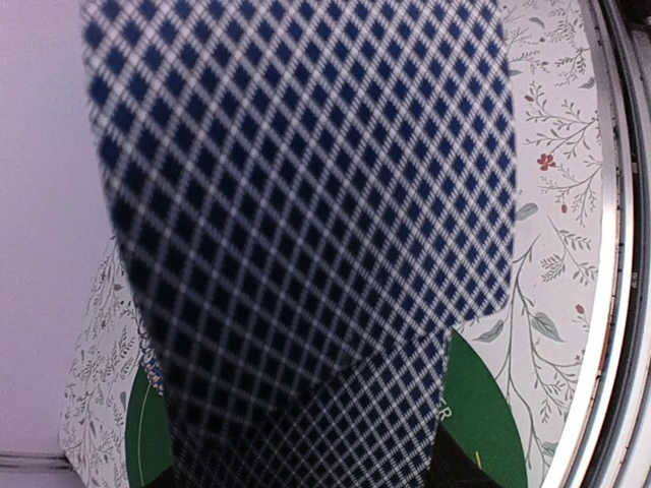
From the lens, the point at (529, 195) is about 269 millimetres away.
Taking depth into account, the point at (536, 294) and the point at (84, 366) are 659 millimetres apart.
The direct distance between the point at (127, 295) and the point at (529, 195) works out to 545 millimetres.
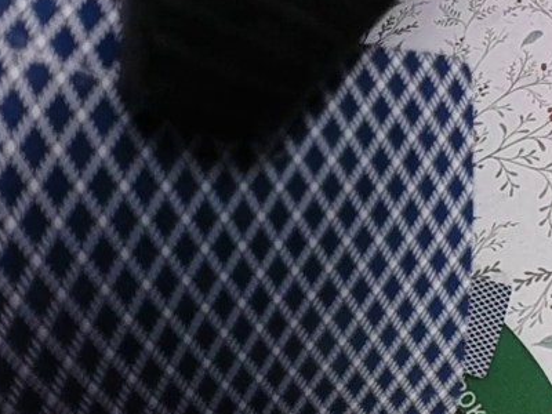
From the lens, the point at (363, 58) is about 51 millimetres away.
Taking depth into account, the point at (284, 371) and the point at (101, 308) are 23 millimetres apart.
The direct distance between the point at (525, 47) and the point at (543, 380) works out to 268 millimetres.
